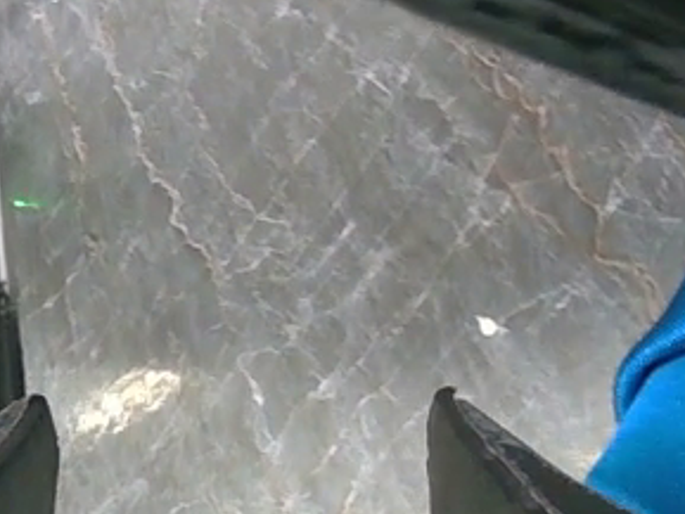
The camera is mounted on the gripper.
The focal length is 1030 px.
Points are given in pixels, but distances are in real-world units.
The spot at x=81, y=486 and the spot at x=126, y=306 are 5 centimetres apart.
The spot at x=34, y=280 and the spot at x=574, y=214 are 19 centimetres apart.
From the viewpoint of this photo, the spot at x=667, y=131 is 19 centimetres away.
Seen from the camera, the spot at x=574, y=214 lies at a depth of 20 centimetres.
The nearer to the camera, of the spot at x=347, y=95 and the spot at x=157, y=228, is the spot at x=347, y=95.
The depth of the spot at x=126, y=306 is 29 centimetres.
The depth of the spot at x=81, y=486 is 28 centimetres.
